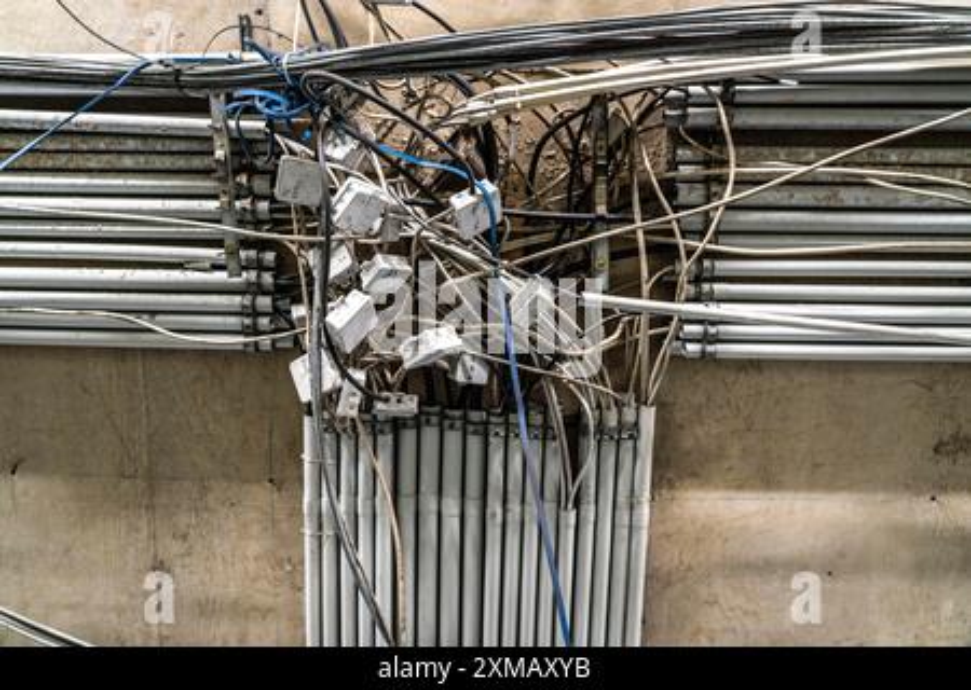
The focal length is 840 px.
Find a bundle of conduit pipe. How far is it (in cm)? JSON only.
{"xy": [477, 533], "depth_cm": 132.2}
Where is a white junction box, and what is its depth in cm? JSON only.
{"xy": [430, 346], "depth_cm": 115.0}
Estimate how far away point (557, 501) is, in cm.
131.2
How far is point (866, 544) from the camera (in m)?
1.43
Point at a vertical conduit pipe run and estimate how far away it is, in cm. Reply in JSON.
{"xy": [639, 527], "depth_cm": 132.1}
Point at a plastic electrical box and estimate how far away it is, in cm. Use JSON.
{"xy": [350, 320], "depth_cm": 111.6}
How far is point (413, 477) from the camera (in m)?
1.32
